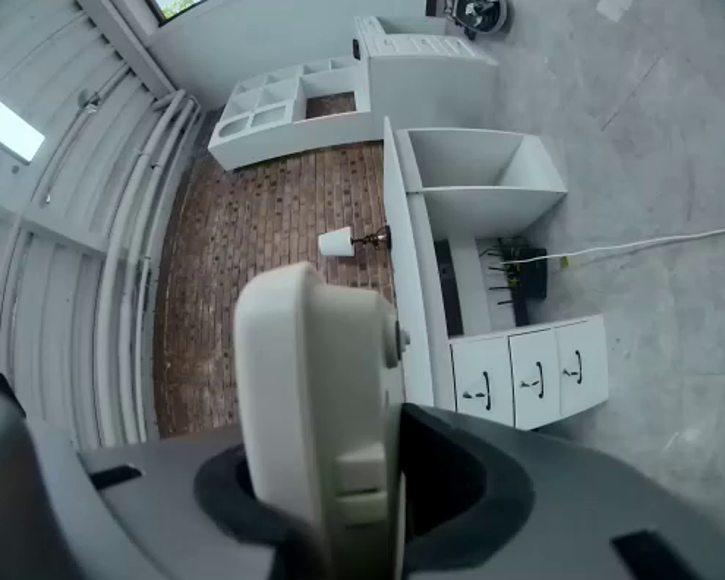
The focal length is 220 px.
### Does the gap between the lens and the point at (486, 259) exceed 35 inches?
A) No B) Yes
B

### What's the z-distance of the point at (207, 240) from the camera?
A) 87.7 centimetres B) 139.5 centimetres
B

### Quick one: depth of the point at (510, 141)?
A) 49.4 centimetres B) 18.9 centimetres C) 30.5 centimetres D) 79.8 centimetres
D

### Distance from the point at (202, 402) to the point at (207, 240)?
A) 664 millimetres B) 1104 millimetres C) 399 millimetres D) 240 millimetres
B

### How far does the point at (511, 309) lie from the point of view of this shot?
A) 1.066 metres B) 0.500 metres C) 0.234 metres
A

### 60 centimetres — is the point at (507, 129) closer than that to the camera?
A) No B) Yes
A

